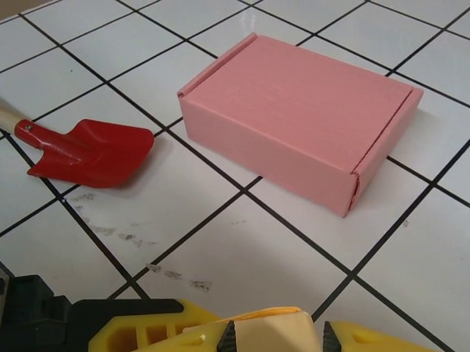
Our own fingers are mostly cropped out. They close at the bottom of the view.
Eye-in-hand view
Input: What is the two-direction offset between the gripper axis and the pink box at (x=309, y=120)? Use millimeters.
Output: 24 mm to the right, then 23 mm up
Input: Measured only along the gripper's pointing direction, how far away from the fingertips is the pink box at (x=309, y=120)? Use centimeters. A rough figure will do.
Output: 18 cm
